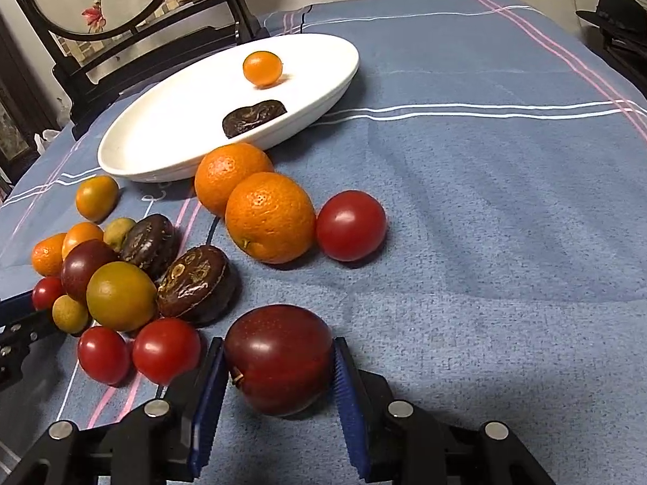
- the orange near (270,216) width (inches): 1.7
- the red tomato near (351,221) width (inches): 1.2
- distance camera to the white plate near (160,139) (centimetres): 29.5
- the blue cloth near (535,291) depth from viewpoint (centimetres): 10.7
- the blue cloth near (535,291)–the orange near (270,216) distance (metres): 0.118
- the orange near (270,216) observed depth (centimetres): 13.6
